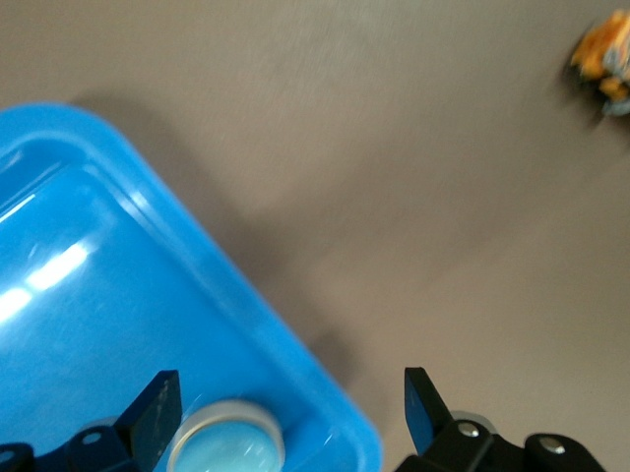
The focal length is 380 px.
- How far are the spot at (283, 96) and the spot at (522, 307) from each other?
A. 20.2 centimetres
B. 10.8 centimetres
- A. 20.2 centimetres
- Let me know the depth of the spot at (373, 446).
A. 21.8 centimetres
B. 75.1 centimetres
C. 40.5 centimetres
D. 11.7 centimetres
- A. 21.8 centimetres
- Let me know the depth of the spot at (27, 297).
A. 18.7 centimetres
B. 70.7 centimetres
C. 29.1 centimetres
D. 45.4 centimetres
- A. 18.7 centimetres
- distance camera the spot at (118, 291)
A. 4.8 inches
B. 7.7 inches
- B. 7.7 inches
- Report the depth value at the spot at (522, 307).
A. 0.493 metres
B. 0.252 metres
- B. 0.252 metres
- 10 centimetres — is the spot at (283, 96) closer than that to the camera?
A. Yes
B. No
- B. No
